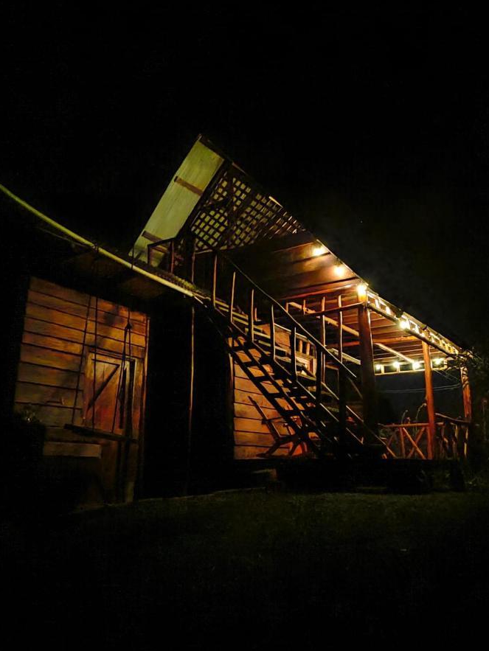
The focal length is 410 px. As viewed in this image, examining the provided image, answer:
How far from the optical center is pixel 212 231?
10.6 metres

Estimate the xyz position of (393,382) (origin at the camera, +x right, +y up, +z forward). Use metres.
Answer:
(6.52, -2.48, 18.09)

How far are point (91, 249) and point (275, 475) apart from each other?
225 inches

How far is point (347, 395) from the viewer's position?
488 inches

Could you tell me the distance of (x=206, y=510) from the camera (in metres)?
5.02

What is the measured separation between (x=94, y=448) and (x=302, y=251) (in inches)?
233

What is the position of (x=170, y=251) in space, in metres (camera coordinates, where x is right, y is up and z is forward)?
(-1.69, 1.67, 9.40)

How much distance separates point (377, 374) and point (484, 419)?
927 centimetres

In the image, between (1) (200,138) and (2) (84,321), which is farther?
(1) (200,138)

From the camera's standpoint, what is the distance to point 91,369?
7227 millimetres

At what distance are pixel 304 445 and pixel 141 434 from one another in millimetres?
4406

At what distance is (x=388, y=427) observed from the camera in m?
12.7

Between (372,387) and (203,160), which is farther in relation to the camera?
(203,160)

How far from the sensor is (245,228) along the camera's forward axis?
10.3 m

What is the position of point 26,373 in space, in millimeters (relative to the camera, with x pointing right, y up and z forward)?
(-3274, -721, 6249)

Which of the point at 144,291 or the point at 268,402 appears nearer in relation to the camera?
the point at 144,291

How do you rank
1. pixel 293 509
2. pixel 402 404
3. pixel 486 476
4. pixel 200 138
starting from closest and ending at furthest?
pixel 293 509 < pixel 486 476 < pixel 200 138 < pixel 402 404

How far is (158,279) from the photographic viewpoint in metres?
7.41

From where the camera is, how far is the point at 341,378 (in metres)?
7.55

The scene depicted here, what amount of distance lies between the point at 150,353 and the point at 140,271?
8.07 ft

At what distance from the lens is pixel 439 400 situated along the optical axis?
1749 cm

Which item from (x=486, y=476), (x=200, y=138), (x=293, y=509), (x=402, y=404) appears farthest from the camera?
(x=402, y=404)

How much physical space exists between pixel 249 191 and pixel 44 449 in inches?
288
